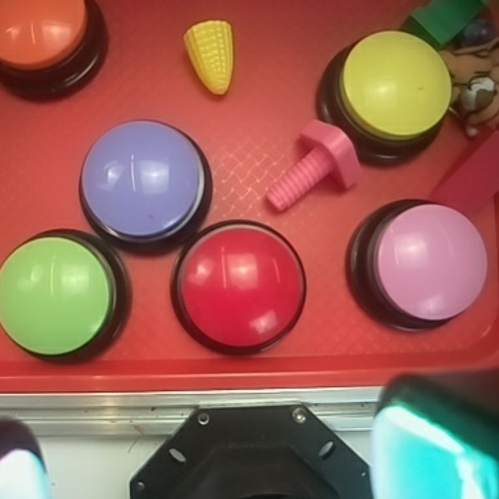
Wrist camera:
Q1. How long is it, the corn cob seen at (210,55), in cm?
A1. It's 4.1 cm long.

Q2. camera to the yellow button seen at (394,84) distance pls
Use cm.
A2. Maybe 26.3 cm.

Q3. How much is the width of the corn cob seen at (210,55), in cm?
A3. Around 2.8 cm, I'd say.

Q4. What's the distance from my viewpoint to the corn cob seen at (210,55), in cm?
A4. Its depth is about 27.6 cm.

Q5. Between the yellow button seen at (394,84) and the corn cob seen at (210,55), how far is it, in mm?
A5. Straight line: 118 mm.

